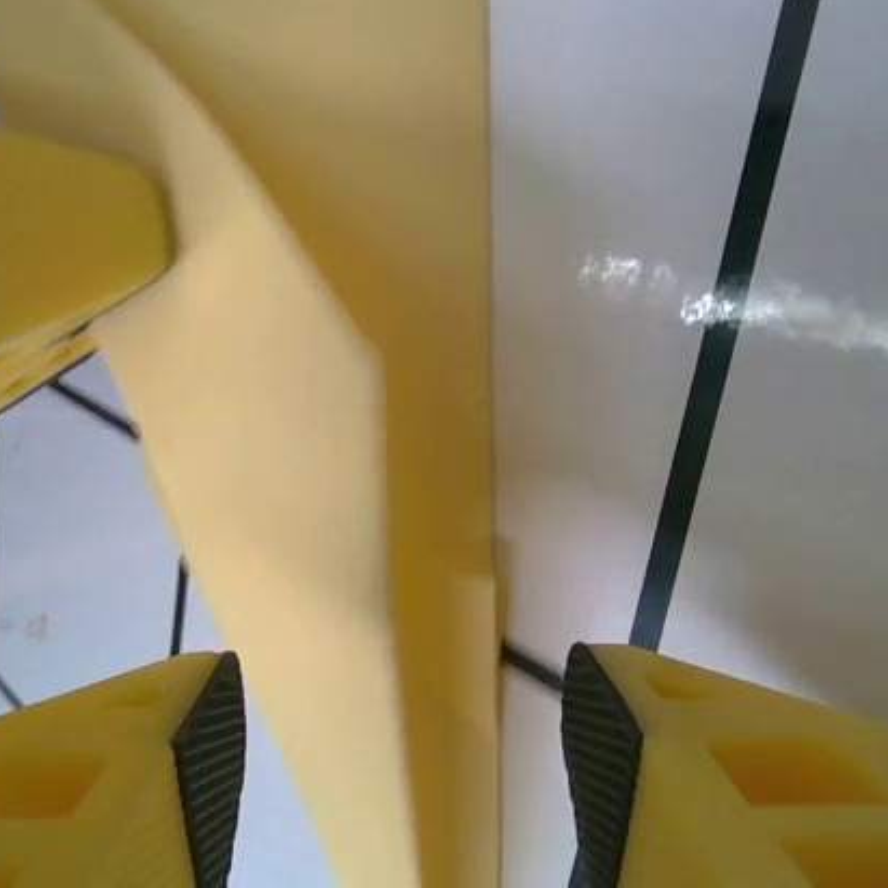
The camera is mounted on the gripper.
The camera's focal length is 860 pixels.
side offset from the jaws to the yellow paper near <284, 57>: left by 0.7 inches
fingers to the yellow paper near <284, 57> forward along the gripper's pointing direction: 3.1 inches
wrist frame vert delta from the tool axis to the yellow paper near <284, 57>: up by 2.3 inches
